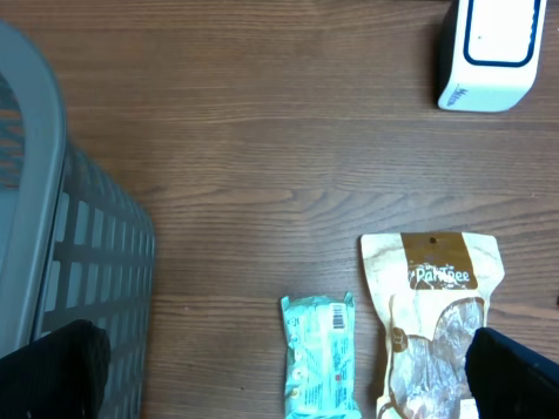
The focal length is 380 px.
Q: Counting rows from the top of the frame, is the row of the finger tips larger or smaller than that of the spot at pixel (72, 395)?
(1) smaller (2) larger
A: (1)
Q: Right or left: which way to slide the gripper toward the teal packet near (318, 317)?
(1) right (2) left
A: (1)
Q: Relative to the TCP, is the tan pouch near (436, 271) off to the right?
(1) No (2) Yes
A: (2)
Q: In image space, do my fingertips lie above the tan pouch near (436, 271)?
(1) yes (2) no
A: (2)
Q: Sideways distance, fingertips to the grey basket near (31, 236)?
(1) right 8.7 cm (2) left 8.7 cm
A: (2)
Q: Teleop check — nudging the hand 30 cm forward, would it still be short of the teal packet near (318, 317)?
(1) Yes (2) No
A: (2)
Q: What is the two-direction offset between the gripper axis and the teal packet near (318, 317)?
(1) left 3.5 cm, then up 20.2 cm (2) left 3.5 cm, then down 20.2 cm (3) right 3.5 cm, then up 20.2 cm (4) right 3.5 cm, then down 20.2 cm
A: (4)
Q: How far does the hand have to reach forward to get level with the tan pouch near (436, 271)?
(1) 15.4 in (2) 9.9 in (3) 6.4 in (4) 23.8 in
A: (2)
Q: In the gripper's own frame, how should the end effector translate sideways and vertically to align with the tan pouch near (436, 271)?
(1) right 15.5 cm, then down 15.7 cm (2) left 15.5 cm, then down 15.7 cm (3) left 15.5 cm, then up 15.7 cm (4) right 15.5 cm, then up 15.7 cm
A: (1)
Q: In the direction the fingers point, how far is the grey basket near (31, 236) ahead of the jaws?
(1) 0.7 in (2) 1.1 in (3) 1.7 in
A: (3)
